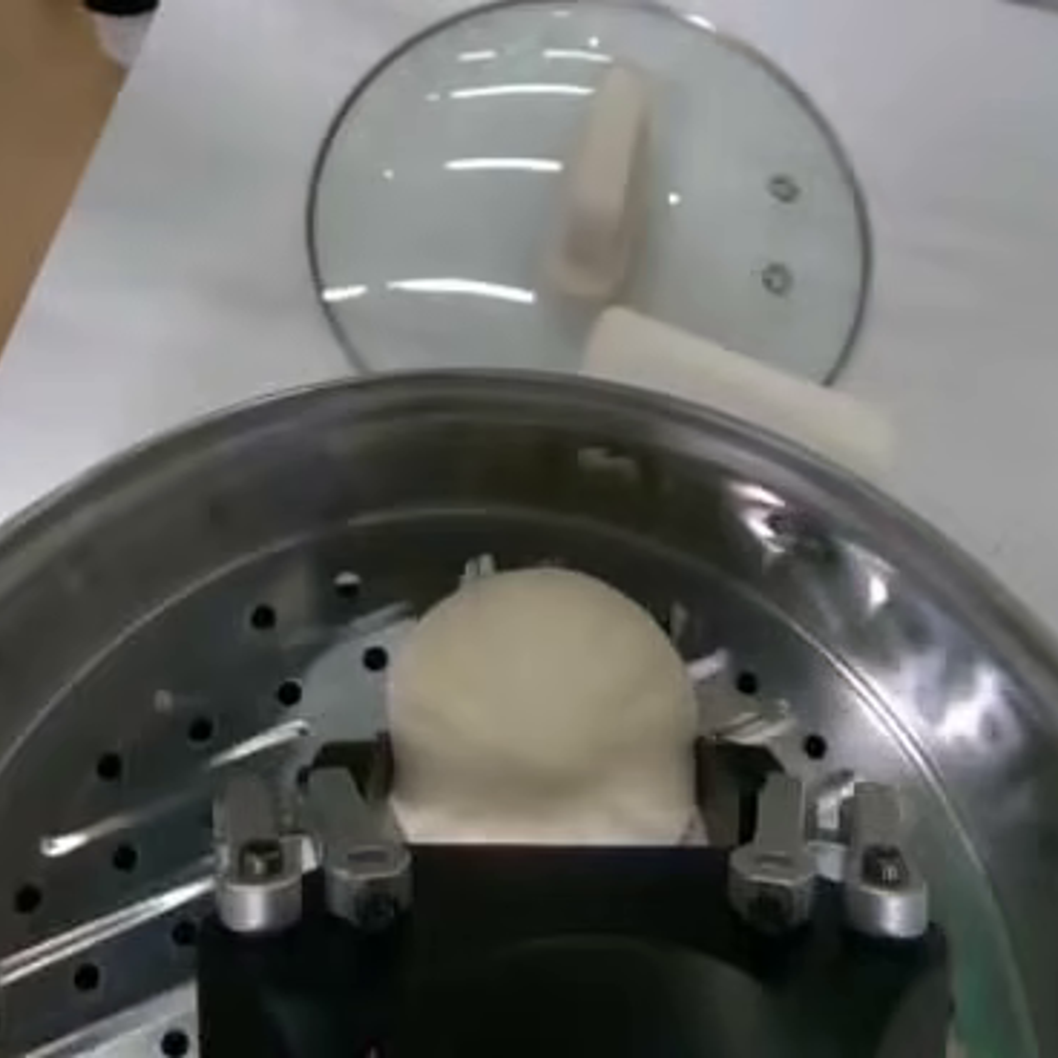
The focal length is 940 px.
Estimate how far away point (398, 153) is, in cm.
48.2
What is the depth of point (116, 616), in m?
0.241
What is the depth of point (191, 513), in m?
0.253
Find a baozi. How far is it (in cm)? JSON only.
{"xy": [539, 700], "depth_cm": 22.6}
